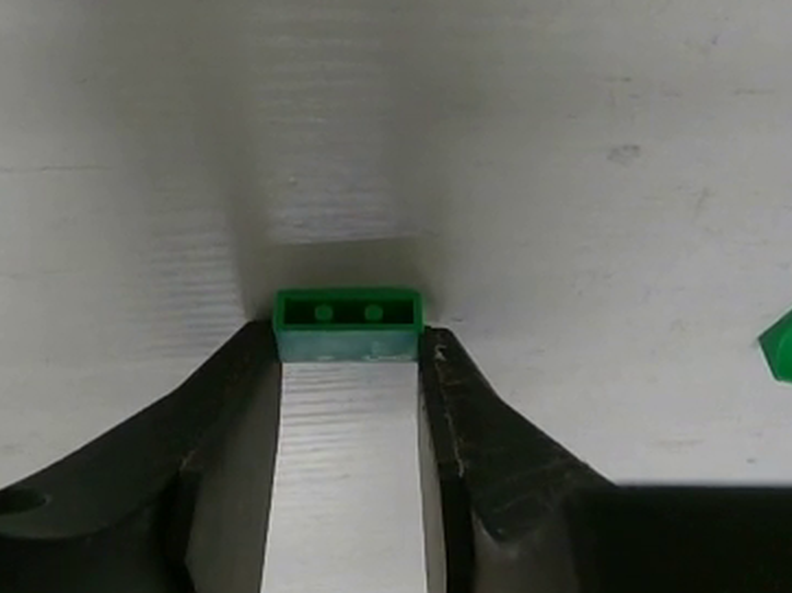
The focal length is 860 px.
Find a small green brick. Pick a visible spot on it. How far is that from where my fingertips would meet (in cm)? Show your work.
Where the fingertips would meet: pixel (348, 345), depth ~ 14.9 cm
Small green brick: pixel (320, 322), depth ~ 14.2 cm
Ahead = object depth - fingertip depth = 14.2 - 14.9 = -0.7 cm
Right of the fingertips ~ -0.4 cm
Down from the fingertips ~ -0.5 cm
Straight-line distance = sqrt(ahead**2 + right**2 + down**2) = sqrt((-0.7)**2 + (-0.4)**2 + (-0.5)**2) = 0.9 cm
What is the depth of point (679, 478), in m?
0.213
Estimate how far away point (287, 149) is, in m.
0.117
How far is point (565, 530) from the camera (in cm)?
3.9
